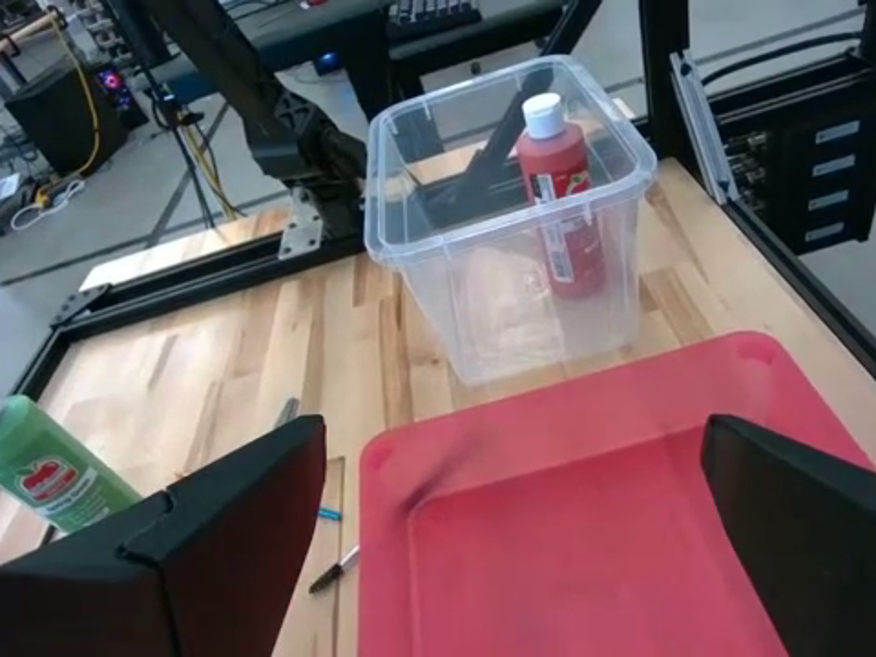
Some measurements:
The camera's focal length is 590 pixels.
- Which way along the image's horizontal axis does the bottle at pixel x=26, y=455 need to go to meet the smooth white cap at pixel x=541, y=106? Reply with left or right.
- right
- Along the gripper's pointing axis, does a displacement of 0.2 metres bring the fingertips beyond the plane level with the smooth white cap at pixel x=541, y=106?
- no
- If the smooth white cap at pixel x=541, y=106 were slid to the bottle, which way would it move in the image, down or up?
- down
